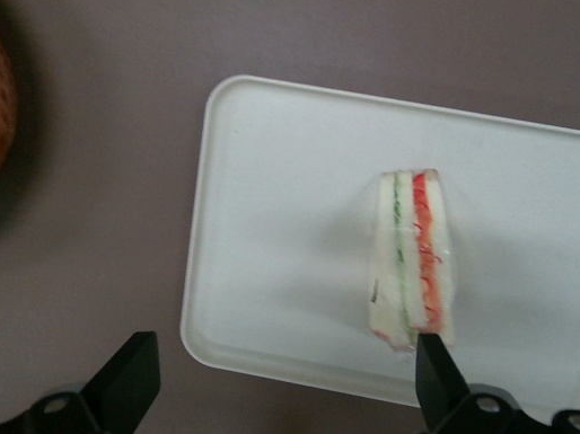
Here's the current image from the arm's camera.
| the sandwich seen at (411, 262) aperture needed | 60 millimetres |
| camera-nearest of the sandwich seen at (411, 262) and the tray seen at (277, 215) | The sandwich |
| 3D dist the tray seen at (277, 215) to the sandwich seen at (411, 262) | 130 millimetres |
